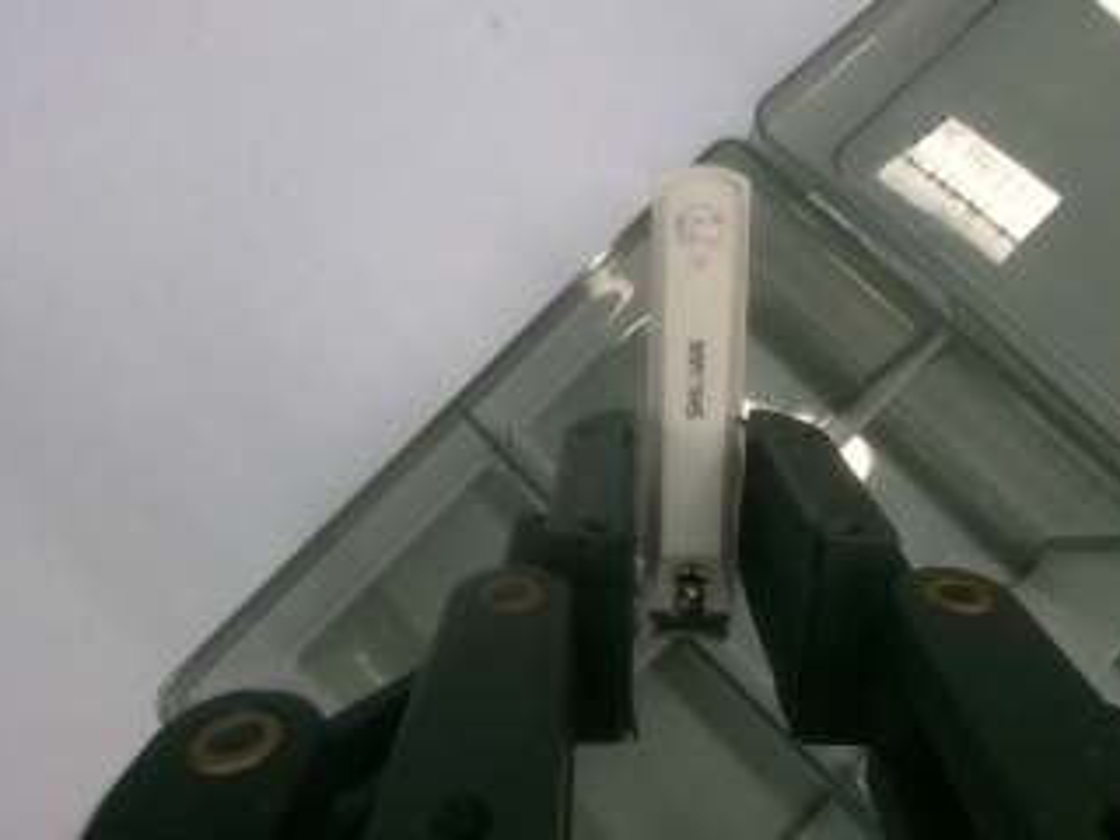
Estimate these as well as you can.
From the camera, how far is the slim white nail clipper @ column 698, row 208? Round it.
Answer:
9 cm
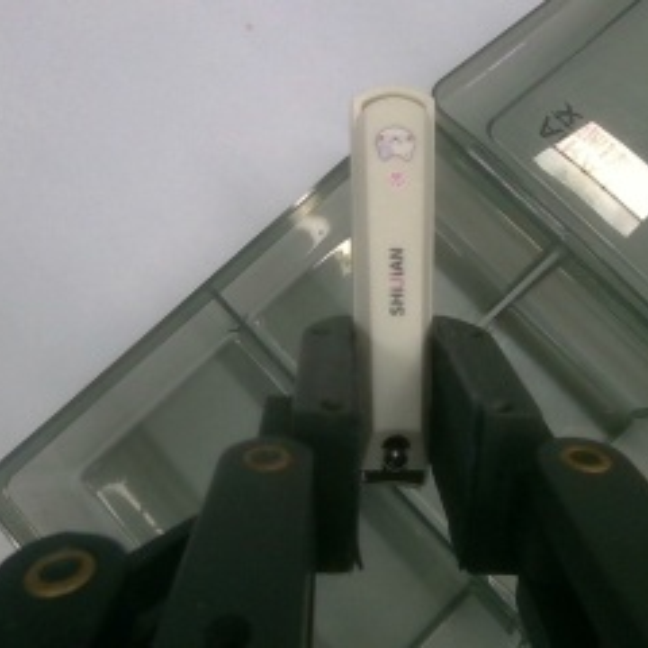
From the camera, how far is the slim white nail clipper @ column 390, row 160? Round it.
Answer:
8 cm
